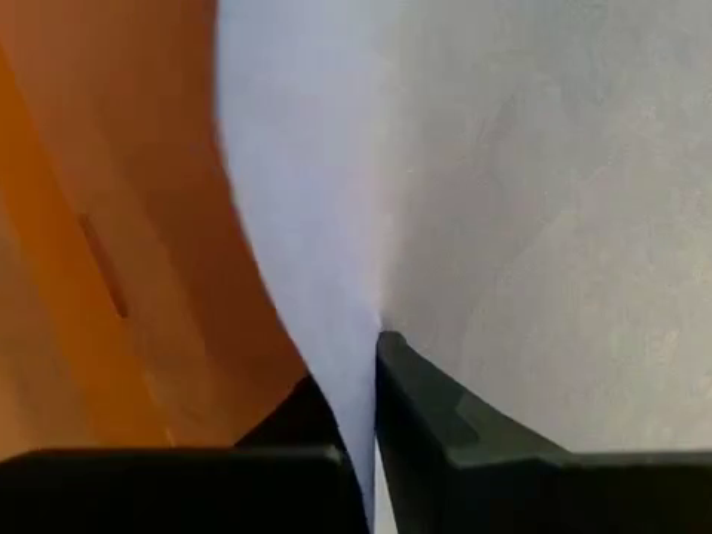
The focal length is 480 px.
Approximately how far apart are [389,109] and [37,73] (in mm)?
66

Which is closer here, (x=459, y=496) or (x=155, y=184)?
(x=459, y=496)

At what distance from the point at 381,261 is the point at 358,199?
14 millimetres

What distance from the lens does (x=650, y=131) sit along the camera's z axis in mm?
106

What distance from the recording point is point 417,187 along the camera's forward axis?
3.89 inches

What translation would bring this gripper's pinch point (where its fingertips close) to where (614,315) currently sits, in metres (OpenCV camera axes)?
(0.055, -0.008, 0.002)

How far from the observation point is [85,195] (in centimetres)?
9.2

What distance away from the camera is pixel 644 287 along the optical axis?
11.2 cm

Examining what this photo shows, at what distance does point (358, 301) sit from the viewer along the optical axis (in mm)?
105

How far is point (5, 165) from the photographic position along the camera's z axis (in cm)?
8.6

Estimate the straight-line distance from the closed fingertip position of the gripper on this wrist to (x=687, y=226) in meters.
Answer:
0.08

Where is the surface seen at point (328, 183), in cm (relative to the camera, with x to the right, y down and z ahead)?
(-0.6, -1.7, 10.0)

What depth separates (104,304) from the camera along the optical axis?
0.10 metres

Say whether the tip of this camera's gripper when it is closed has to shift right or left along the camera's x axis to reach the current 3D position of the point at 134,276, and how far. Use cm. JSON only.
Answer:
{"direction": "left", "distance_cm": 4.9}

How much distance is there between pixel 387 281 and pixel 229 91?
0.165 ft

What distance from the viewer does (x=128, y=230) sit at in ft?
0.31

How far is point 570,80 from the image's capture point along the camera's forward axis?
99mm

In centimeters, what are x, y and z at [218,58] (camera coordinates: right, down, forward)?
(-2.6, -4.0, 9.1)

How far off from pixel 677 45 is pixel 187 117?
0.336 ft

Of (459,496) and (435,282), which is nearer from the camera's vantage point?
(459,496)

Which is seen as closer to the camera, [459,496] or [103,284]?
[459,496]

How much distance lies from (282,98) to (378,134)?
0.02 metres

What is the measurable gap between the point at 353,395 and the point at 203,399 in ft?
0.16

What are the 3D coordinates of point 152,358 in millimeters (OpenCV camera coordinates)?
(-44, 20, 102)
